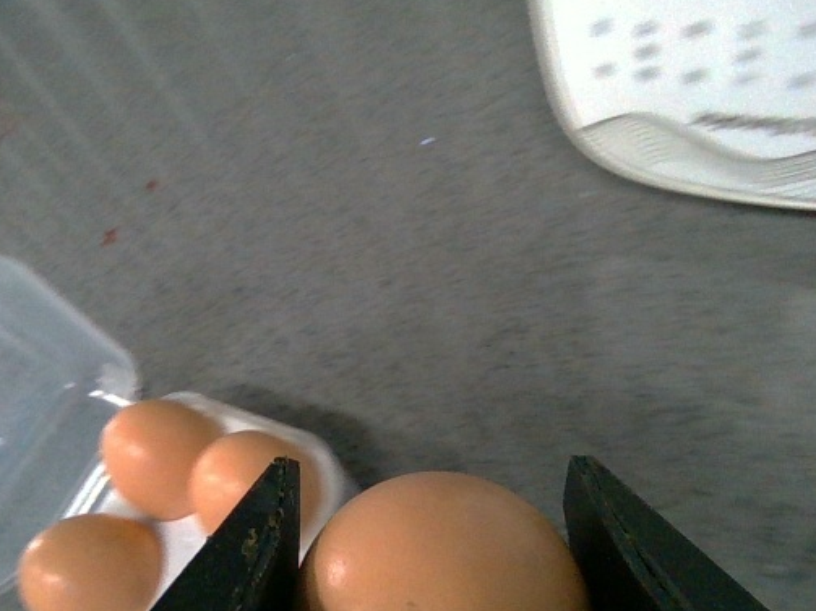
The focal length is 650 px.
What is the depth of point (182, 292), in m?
0.36
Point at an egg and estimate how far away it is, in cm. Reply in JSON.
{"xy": [440, 597], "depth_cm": 7.6}
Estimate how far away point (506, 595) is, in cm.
7.7
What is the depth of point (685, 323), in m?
0.23
